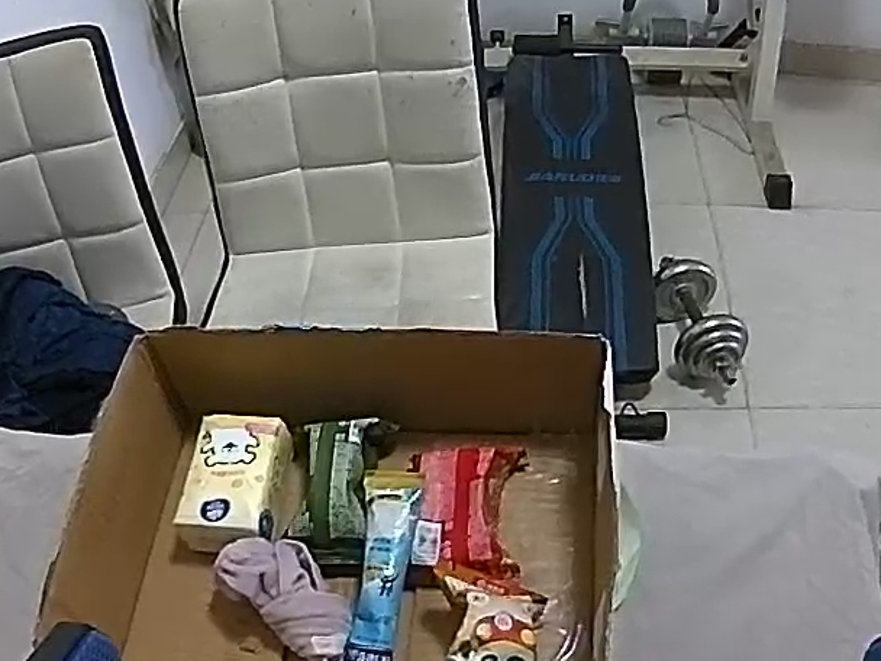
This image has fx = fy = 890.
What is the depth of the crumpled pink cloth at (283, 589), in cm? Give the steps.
True span ≈ 9.7 cm
Opposite edges: (236, 540), (344, 653)
Span in pixels = √((344 − 236)² + (653 − 540)²) = 156 px
Distance = focal length × true span / span in pixels = 890 × 9.7 / 156 = 55.3 cm
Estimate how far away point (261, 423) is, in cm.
59.9
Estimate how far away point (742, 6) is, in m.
2.01
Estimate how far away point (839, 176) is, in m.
1.93
